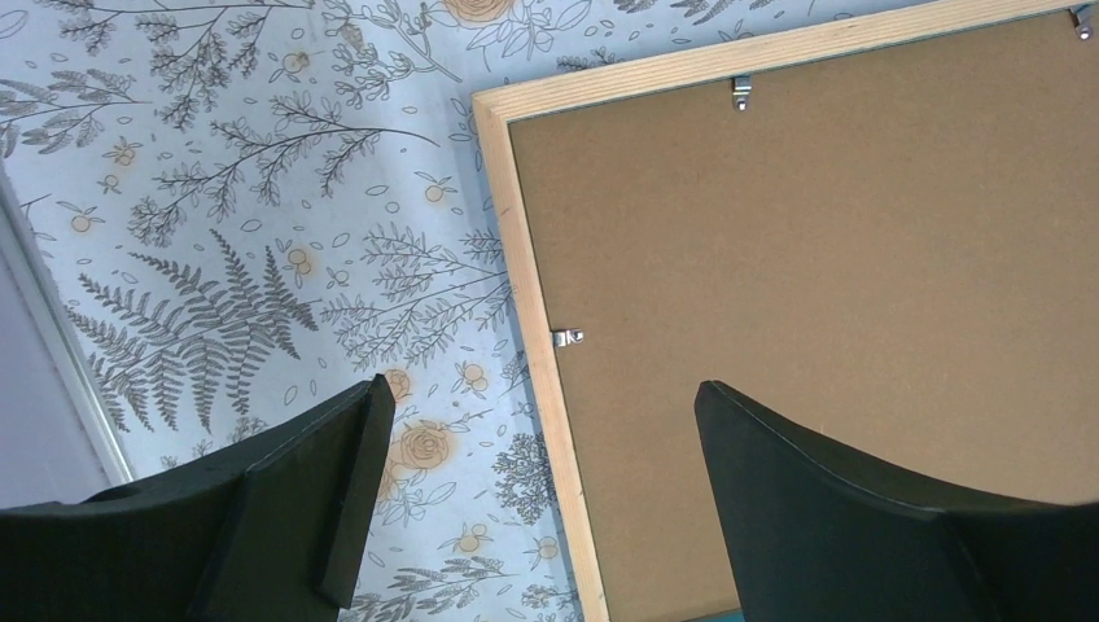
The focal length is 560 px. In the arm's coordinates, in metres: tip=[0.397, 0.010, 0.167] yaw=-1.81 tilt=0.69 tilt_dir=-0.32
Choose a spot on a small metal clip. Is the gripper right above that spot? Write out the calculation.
Small metal clip: pixel (570, 336)
Spot straight below the gripper: (529, 302)
Gap right in the image ≈ 0.022 m
Gap up in the image ≈ -0.019 m
Image right, in the arm's axes = (cos(yaw), sin(yaw)) = (cos(-1.81), sin(-1.81)) = (-0.237, -0.972)
Image up, in the arm's axes = (-sin(yaw), cos(yaw)) = (0.972, -0.237)
Move = gap right × image right + gap up × image up = 0.022 × (-0.237, -0.972) + (-0.019) × (0.972, -0.237) = (-0.024, -0.017) m
New position = tip + move = (0.397, 0.010) + (-0.024, -0.017) = (0.373, -0.007) m
Distance to move = √((-0.024)² + (-0.017)²) = 0.029 m
Lined up (within 0.02 m)? 0.029 ≥ 0.02, so no
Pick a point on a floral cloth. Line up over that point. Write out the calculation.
Floral cloth: pixel (241, 154)
Spot straight below the gripper: (529, 302)
Gap right in the image ≈ -0.142 m
Gap up in the image ≈ 0.073 m
Image right, in the arm's axes = (cos(yaw), sin(yaw)) = (cos(-1.81), sin(-1.81)) = (-0.237, -0.972)
Image up, in the arm's axes = (-sin(yaw), cos(yaw)) = (0.972, -0.237)
Move = gap right × image right + gap up × image up = -0.142 × (-0.237, -0.972) + 0.073 × (0.972, -0.237) = (0.105, 0.121) m
New position = tip + move = (0.397, 0.010) + (0.105, 0.121) = (0.502, 0.131) m
Distance to move = √(0.105² + 0.121²) = 0.160 m
Lined up before moving (within 0.02 m)? 0.160 ≥ 0.02, so no
